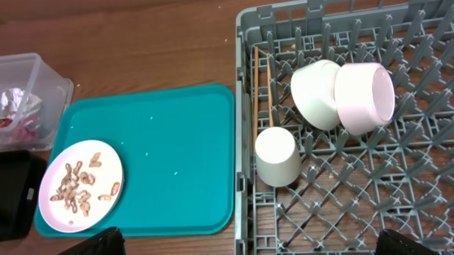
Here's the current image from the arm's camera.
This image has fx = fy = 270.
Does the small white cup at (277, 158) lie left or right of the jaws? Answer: Right
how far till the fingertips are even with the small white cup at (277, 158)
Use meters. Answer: About 0.250 metres
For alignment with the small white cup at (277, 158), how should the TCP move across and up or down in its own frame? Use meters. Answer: 0.037 metres right, 0.095 metres down
